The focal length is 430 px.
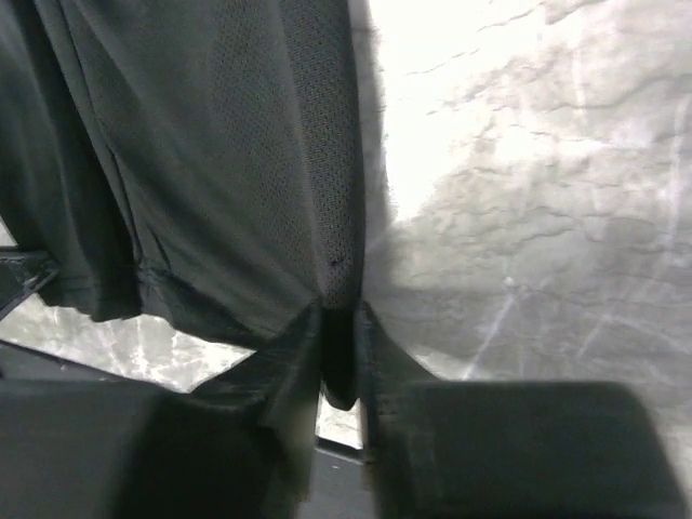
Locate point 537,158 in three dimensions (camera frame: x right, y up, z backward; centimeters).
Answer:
(4.6, 2.5, -10.6)

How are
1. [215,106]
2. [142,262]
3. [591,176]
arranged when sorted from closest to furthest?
[591,176], [215,106], [142,262]

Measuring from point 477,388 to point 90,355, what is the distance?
11.63 inches

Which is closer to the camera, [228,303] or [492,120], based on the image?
[492,120]

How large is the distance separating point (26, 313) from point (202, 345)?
162 mm

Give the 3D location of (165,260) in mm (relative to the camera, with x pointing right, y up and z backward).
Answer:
(-78, -1, -175)

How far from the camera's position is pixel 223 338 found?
0.180 meters

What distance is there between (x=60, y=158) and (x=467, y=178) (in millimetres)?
150

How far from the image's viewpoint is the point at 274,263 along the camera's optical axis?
15.1 cm

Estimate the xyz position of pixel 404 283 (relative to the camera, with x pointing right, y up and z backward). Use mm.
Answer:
(16, -9, -138)

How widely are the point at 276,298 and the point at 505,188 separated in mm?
90

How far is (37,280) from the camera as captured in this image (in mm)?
215

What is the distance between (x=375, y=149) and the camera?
123 millimetres

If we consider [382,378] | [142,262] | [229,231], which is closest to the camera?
[382,378]

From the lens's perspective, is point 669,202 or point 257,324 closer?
point 669,202

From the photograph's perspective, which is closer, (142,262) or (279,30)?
(279,30)

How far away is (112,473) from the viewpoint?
0.097 feet

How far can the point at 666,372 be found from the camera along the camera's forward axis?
114 mm

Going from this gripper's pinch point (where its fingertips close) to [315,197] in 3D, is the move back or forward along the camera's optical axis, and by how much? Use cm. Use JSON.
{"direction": "back", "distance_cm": 2.5}

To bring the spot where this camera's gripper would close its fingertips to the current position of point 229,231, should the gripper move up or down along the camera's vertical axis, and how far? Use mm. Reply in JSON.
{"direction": "up", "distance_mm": 28}

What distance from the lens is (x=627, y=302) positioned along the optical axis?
11.1 cm

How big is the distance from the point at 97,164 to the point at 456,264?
14.2 cm

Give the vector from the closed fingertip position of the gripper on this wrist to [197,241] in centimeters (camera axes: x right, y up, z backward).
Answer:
(-5.5, 2.4, -1.3)

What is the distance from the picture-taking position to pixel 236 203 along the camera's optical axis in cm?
14.7

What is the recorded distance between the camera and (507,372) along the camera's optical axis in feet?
0.448

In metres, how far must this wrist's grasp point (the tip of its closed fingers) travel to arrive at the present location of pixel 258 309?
0.036
